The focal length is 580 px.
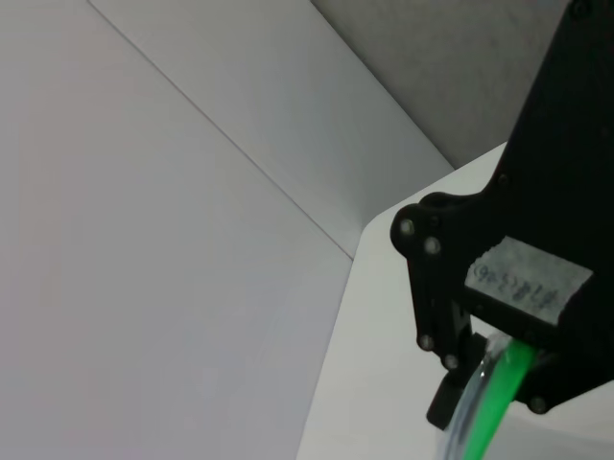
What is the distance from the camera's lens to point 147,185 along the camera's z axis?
0.481 meters

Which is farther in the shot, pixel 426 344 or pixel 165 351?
pixel 165 351

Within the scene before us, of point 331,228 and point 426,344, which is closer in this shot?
point 426,344

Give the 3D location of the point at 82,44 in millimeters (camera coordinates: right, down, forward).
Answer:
(-178, -154, 483)

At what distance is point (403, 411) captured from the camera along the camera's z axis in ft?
1.325

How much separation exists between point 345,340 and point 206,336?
5.23 inches

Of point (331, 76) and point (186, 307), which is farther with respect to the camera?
point (331, 76)

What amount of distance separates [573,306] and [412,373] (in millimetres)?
328

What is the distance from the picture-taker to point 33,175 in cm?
42.2

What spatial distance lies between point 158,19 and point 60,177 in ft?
0.634

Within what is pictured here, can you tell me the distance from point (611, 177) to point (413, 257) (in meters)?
0.039

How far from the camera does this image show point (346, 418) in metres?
0.454

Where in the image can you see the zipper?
[494, 397]

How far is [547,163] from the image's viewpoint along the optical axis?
10.5cm

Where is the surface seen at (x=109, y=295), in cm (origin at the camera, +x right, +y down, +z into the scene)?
(-14.0, 4.7, 43.2)

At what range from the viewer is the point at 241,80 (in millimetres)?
587

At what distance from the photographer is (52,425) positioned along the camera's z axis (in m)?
0.380

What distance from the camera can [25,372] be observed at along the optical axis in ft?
1.244
